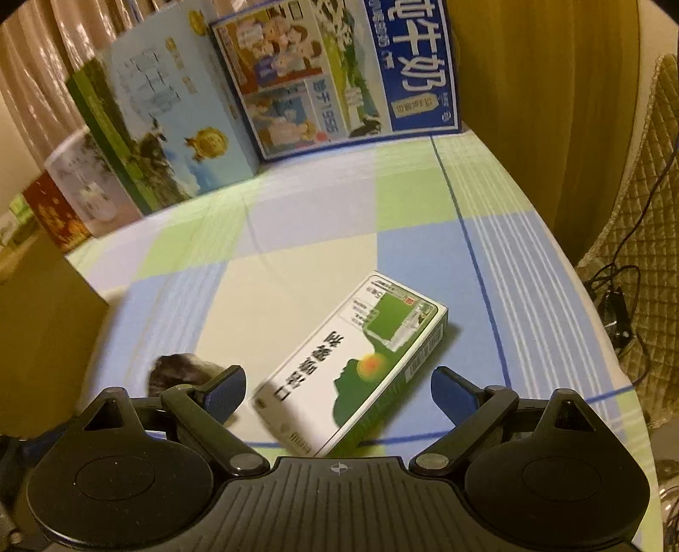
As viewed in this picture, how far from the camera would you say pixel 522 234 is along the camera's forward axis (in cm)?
23.1

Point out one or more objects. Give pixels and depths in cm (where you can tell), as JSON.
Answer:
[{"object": "scrunchie", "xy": [178, 370], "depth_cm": 18.4}, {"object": "quilted chair", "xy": [641, 178]}]

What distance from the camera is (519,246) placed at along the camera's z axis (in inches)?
8.83

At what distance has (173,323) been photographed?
10.39 inches

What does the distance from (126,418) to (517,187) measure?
0.340 metres

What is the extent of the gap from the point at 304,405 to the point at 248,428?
5.9cm

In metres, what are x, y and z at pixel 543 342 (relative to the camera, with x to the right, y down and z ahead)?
(0.131, 0.031, 0.172)

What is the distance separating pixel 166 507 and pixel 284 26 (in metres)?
0.419

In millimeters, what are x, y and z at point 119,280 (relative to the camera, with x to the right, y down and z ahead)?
(-282, -17, 339)

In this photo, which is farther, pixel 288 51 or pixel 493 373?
pixel 288 51

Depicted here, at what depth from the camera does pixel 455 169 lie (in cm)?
30.9

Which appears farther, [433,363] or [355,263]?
[355,263]

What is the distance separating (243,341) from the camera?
0.761 feet

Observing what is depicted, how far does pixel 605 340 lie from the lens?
0.512ft

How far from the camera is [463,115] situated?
43.1 centimetres

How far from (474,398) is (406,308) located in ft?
0.288

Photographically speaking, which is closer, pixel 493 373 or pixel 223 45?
pixel 493 373

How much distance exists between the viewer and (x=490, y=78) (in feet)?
1.231
